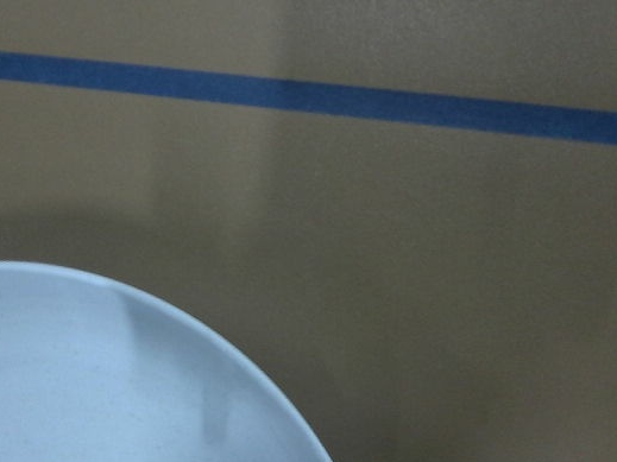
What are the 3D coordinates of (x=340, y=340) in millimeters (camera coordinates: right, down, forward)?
(11, 36, 182)

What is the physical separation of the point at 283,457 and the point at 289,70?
0.12 meters

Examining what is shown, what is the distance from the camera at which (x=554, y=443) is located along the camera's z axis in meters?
0.18

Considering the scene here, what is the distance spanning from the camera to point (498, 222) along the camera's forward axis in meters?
0.18

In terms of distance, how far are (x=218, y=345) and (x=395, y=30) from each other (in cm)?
11.3

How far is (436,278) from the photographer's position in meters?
0.18

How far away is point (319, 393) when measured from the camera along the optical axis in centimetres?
18.3

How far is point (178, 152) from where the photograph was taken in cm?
18.4

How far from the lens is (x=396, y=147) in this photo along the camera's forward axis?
178 mm

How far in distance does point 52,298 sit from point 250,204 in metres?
0.07

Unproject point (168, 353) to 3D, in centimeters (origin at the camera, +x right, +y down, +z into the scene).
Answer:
(-4.5, 3.9, 17.4)

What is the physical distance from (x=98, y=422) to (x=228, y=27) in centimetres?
14.0

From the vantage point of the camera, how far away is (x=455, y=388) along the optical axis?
0.588 feet

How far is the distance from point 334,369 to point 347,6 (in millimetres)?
119

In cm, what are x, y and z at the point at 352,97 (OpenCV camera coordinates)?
(1.4, -4.3, 17.8)

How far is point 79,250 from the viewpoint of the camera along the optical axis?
18.9cm

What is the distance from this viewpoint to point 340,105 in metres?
0.18

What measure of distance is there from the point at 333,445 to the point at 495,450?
52 mm
